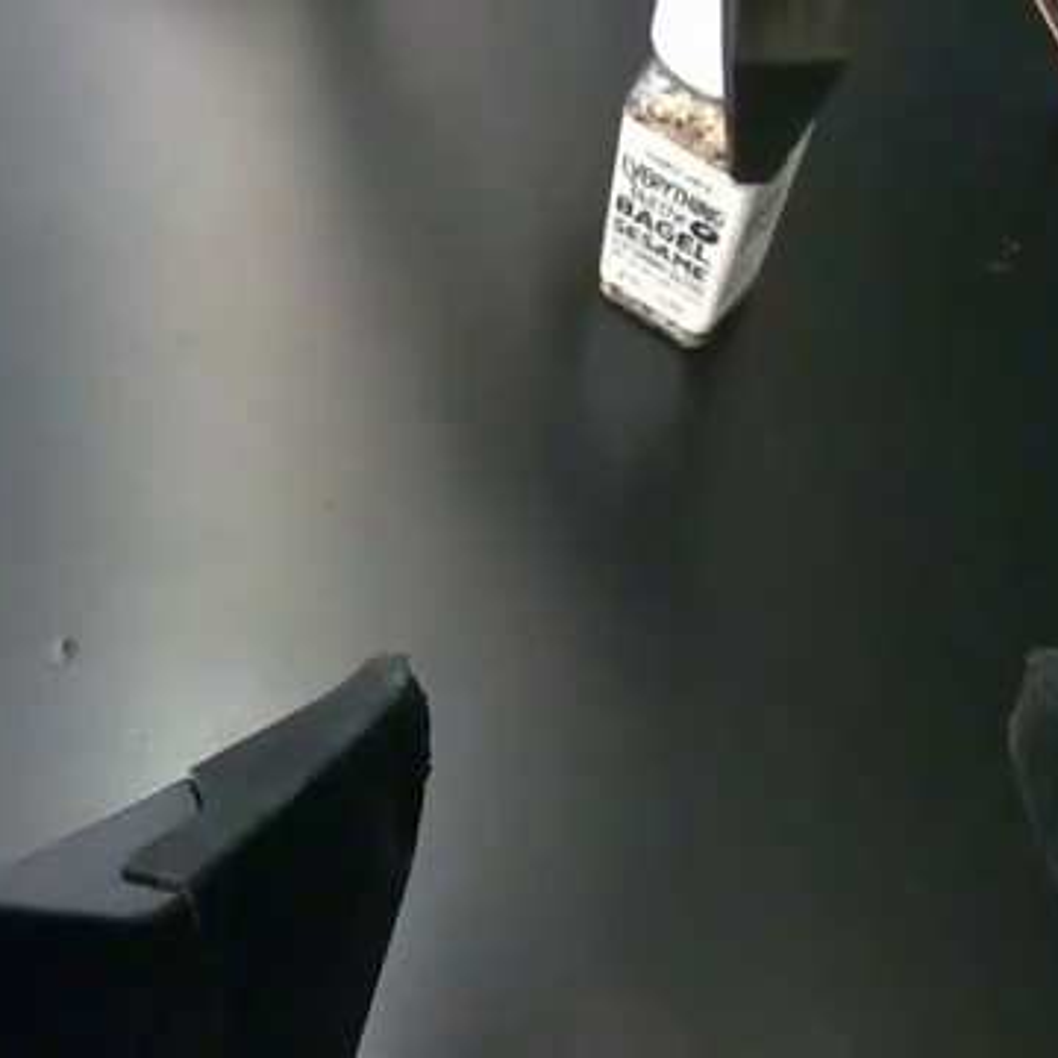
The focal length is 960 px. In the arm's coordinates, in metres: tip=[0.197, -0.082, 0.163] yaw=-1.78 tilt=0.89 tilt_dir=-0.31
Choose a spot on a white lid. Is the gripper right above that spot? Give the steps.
White lid: pixel (703, 54)
Where the gripper would land: (595, 922)
Gap right in the image ≈ 0.011 m
Gap up in the image ≈ 0.183 m
Image right, in the arm's axes = (cos(yaw), sin(yaw)) = (cos(-1.78), sin(-1.78)) = (-0.208, -0.978)
Image up, in the arm's axes = (-sin(yaw), cos(yaw)) = (0.978, -0.208)
Move = gap right × image right + gap up × image up = 0.011 × (-0.208, -0.978) + 0.183 × (0.978, -0.208) = (0.177, -0.049) m
Target = tip + move = (0.197, -0.082) + (0.177, -0.049) = (0.374, -0.131) m
Distance to move = √(0.177² + (-0.049)²) = 0.184 m
Lined up (within 0.02 m)? 0.184 ≥ 0.02, so no
